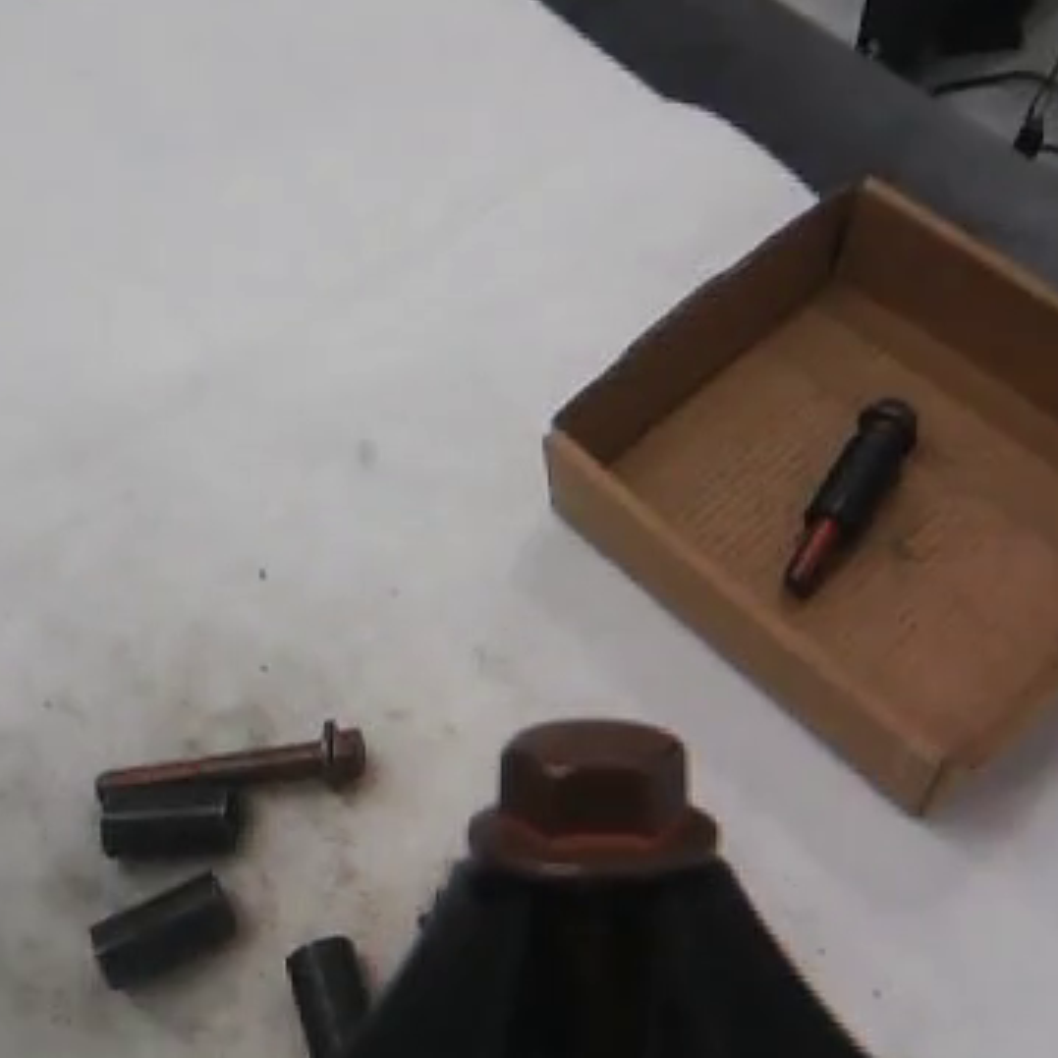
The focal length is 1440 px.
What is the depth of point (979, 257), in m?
0.471
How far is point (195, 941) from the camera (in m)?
0.382
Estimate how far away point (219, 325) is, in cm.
50.3
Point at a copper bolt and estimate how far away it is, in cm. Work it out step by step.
Pixel: (337, 758)
Edge pixels: (147, 764), (365, 751)
Size in pixels = sqrt((365 - 147)^2 + (764 - 751)^2) = 218 px
Real size ≈ 6.2 cm
Distance from the camera = focal length * real size / size in pixels = 1440 * 6.2 / 218 = 41.0 cm
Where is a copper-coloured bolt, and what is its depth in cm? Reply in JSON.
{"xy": [593, 791], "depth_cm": 11.1}
